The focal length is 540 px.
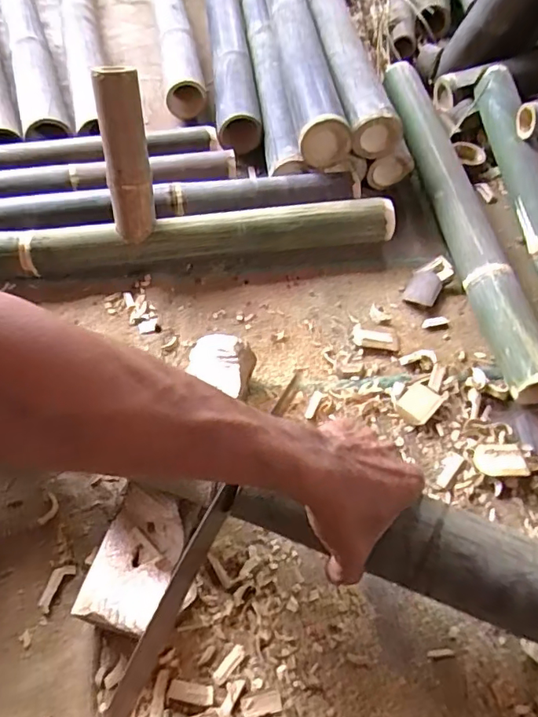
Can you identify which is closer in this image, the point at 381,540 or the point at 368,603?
the point at 381,540

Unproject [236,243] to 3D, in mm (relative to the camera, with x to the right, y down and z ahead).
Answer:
(-45, -156, 712)

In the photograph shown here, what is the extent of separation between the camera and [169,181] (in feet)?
2.42

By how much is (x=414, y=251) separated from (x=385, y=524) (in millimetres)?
464

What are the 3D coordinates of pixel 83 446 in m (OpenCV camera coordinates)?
(-0.097, 0.046, 0.278)

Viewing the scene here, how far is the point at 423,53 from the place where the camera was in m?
0.99

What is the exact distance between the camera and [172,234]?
694 millimetres

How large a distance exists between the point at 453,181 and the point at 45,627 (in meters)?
0.73

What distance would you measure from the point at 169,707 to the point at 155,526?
140 mm

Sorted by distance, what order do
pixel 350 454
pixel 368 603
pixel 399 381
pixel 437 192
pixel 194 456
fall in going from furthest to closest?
pixel 437 192 > pixel 399 381 > pixel 368 603 > pixel 350 454 > pixel 194 456

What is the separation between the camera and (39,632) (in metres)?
0.47

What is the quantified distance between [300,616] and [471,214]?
1.796 ft

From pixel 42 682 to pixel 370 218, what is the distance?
2.054 ft

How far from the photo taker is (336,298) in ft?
2.34

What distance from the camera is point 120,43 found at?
3.480ft

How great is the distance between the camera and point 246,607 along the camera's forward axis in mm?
495

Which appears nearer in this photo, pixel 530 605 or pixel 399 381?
pixel 530 605

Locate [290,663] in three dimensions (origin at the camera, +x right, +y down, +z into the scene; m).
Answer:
(0.017, 0.259, 0.476)

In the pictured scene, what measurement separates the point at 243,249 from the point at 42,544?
0.43 m

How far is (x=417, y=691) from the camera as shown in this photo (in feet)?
1.55

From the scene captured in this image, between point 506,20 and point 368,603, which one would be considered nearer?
point 368,603

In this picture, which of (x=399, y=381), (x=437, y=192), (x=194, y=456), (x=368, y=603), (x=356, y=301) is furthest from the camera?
(x=437, y=192)

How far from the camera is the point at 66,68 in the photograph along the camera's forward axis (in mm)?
979
